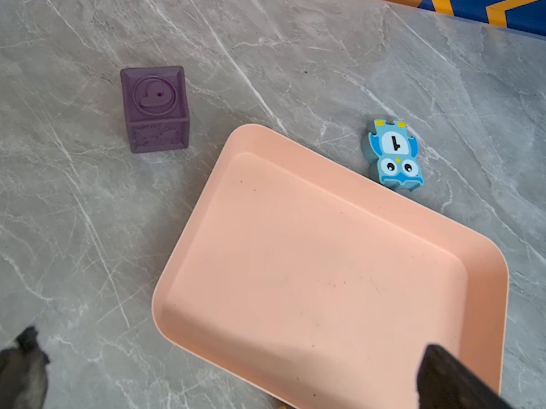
> Looking at the purple cube at (154, 88), how wide is it?
54 millimetres.
> Determine the distance from the small blue cartoon toy at (390, 145) to the purple cube at (154, 88).
240 millimetres.
> What's the camera depth reading for the pink tray at (313, 282)?
340 millimetres.
